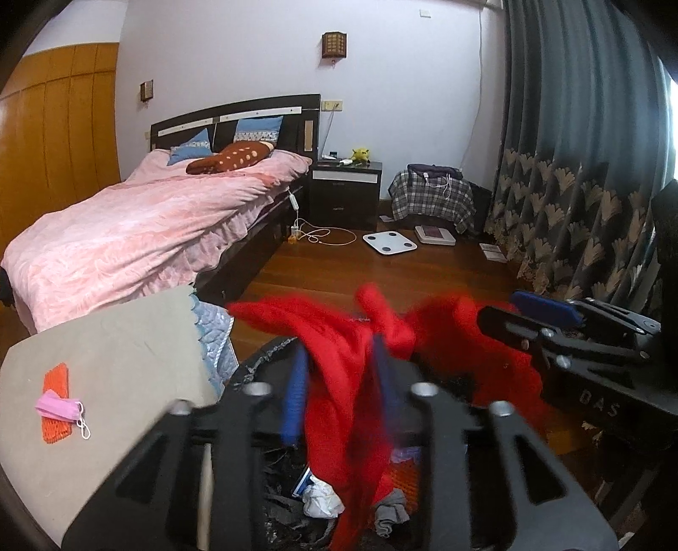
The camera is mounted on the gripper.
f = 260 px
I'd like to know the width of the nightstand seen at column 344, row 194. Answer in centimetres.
49.6 centimetres
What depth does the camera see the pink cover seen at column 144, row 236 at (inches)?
25.2 inches
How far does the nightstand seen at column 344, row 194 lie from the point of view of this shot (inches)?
69.5 inches
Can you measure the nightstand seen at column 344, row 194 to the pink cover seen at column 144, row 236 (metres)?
1.372 metres
